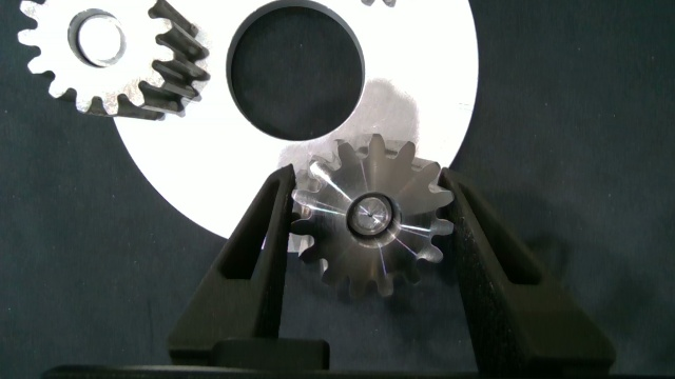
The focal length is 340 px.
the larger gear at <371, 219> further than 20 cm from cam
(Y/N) N
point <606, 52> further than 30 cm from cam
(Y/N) N
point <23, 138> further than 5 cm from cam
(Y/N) Y
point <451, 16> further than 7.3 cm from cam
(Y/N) Y
